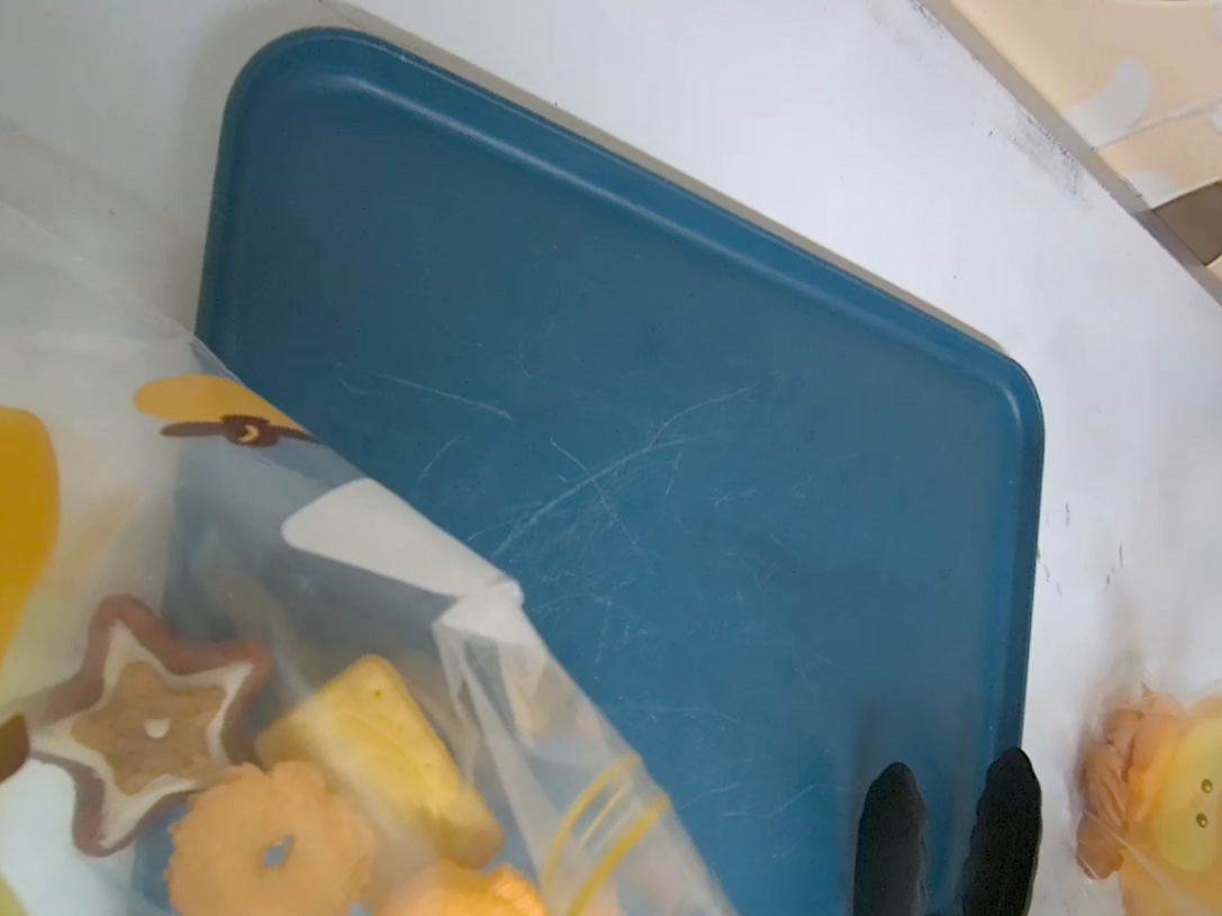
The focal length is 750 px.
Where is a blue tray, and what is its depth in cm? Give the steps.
Position in the image: (741, 461)
Opposite edges: (320, 30), (984, 766)
Size in the image = sqrt((984 - 320)^2 + (766 - 30)^2) = 991 px
True size ≈ 38.4 cm
Distance = focal length * true size / size in the image = 750 * 38.4 / 991 = 29.1 cm
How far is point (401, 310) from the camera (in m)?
0.211
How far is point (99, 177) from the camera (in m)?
0.175
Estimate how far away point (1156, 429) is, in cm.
49.4
